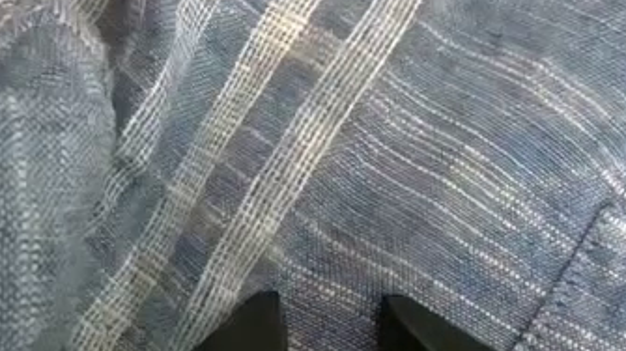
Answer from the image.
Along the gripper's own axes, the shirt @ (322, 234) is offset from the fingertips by 0.1 cm to the left, 1.8 cm up and 0.0 cm back.
